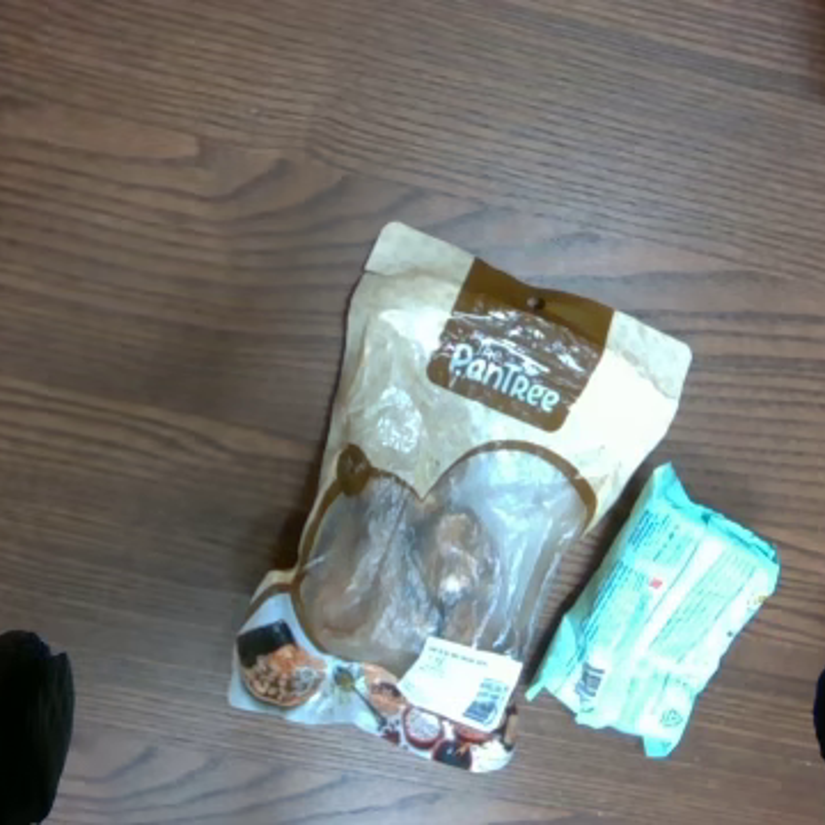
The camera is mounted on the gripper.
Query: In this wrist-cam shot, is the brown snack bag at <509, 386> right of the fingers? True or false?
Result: True.
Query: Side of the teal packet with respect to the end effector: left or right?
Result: right
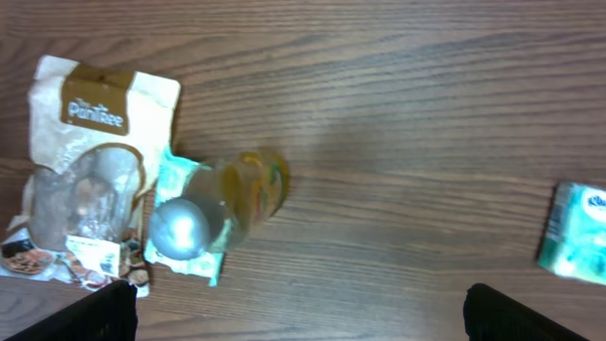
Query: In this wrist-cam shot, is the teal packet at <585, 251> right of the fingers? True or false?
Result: True.
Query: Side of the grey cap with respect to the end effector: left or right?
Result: left
